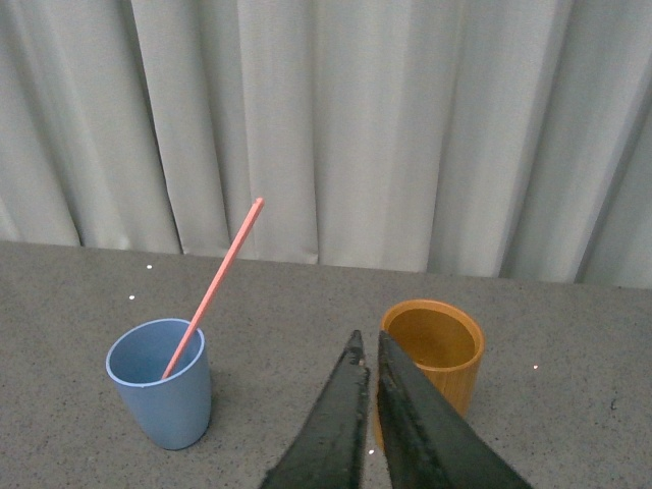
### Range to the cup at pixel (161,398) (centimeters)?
It's 32.3 cm away.

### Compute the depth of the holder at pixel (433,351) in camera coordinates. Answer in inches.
I'd say 14.7 in.

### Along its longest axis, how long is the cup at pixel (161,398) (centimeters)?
Probably 11.9 cm.

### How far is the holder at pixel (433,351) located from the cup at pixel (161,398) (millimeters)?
I get 238 mm.

